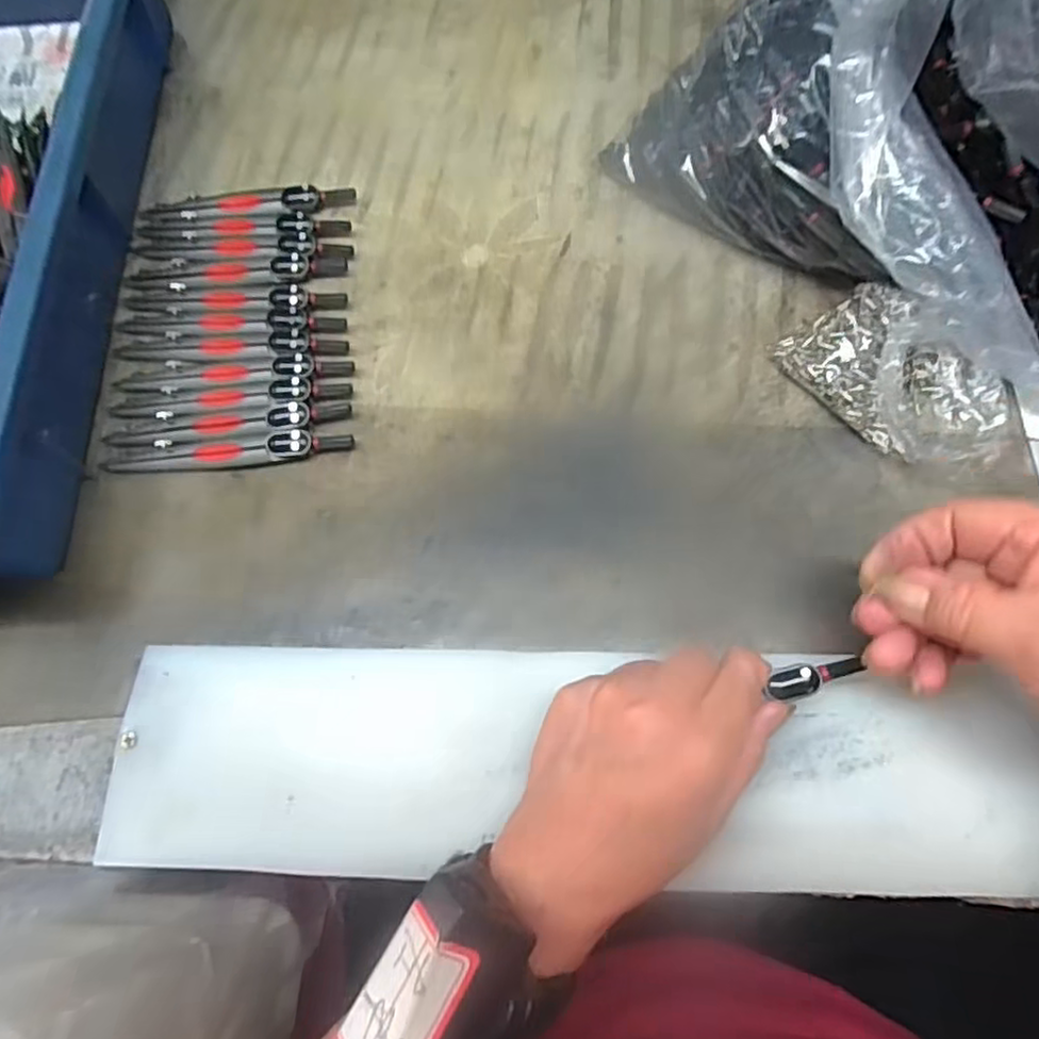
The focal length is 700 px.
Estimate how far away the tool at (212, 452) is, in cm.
35.7
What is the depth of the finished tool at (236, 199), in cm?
41.7
